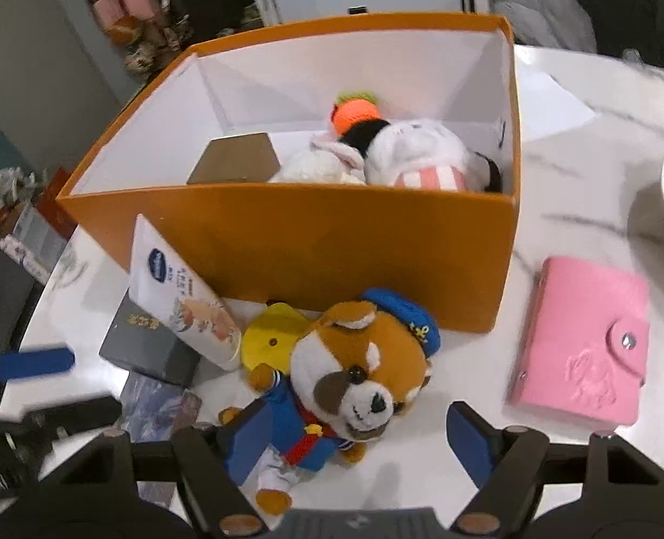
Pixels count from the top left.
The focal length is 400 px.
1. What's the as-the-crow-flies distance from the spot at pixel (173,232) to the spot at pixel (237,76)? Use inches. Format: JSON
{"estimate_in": 8.6}
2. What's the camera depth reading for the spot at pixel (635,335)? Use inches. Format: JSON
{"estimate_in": 7.2}
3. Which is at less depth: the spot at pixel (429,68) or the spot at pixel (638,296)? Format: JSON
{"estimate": "spot at pixel (638,296)"}
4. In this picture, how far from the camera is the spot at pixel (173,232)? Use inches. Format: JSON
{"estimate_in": 9.2}
